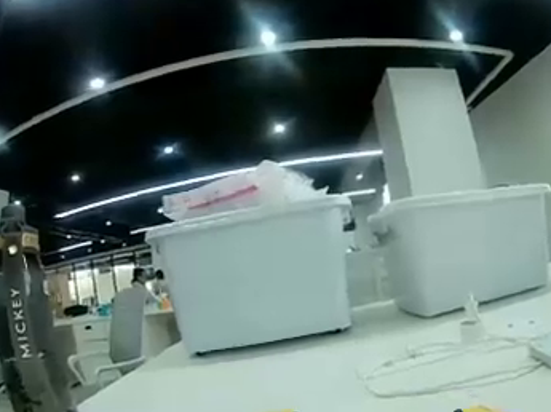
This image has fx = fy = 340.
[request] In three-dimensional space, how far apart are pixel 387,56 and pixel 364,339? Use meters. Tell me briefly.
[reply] Just about 3.43 m.
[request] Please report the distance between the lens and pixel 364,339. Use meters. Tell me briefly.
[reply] Pixel 364,339 sits about 0.55 m away.
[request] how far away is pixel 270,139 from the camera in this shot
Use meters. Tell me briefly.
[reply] I'd say 4.87 m.
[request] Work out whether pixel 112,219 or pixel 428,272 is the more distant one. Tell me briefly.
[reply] Pixel 112,219 is farther.
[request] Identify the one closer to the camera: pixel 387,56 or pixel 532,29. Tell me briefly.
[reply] It looks like pixel 532,29 is nearer.
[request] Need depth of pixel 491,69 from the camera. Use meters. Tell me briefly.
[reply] 3.18 m from the camera.
